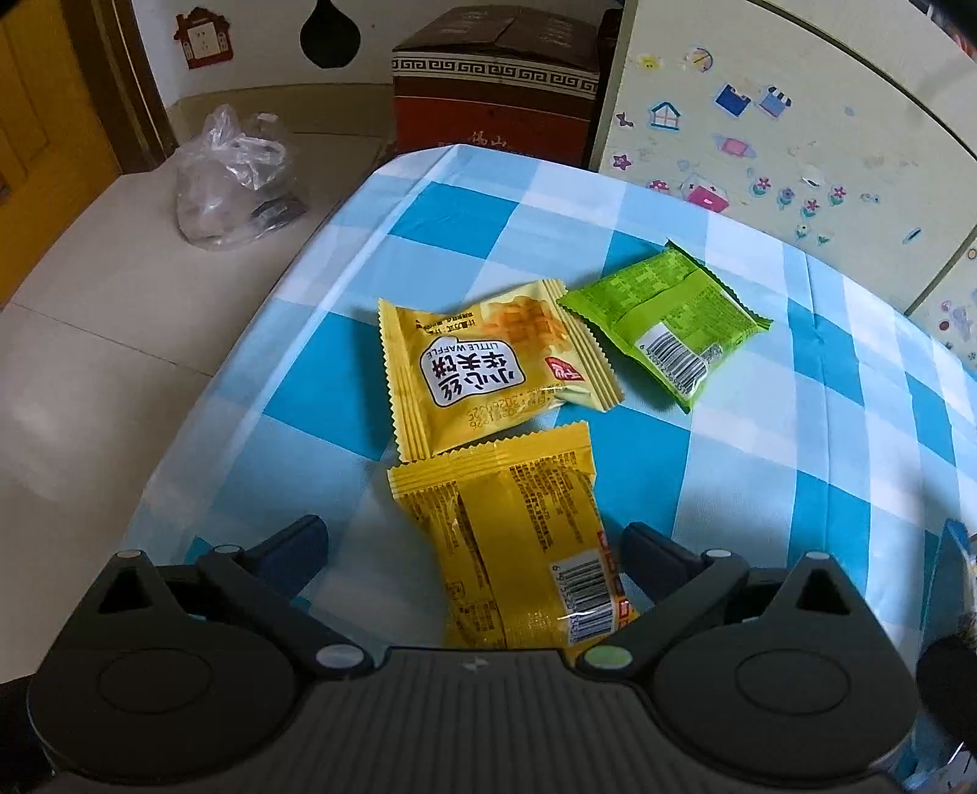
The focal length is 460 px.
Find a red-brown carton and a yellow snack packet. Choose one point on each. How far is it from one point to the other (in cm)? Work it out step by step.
Red-brown carton: pixel (494, 79), depth ≈ 35.3 cm
Yellow snack packet: pixel (519, 539), depth ≈ 13.5 cm
Offset in the image plane ≈ 36.8 cm
Depth offset = 35.3 − 13.5 = 21.8 cm
Total distance = √(offset in the image plane² + depth offset²) = √(36.8² + 21.8²) = 42.8 cm
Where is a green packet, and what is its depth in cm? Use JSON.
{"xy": [668, 324], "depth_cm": 17.6}
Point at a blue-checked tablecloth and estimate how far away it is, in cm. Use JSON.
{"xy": [764, 488], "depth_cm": 15.8}
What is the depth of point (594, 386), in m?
0.163
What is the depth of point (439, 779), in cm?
3.9
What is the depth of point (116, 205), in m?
0.689
